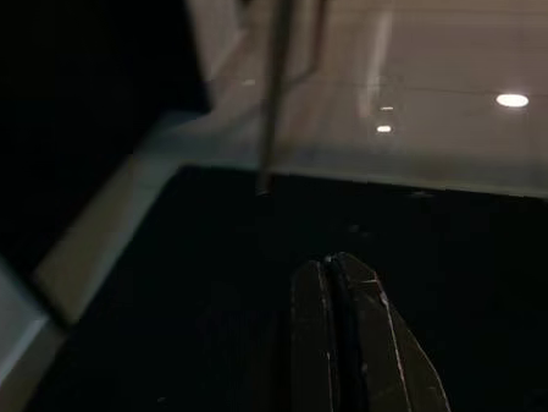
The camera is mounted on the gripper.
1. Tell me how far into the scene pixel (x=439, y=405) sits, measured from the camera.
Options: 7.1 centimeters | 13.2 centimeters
7.1 centimeters
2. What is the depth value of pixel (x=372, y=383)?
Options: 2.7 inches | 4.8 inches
2.7 inches
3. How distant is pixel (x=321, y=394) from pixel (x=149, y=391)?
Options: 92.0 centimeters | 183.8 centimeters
92.0 centimeters
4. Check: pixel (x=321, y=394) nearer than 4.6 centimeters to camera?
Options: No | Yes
No
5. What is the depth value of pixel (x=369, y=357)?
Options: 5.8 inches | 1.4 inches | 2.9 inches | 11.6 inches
2.9 inches
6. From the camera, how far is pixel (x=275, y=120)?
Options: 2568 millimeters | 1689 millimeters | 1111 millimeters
1111 millimeters
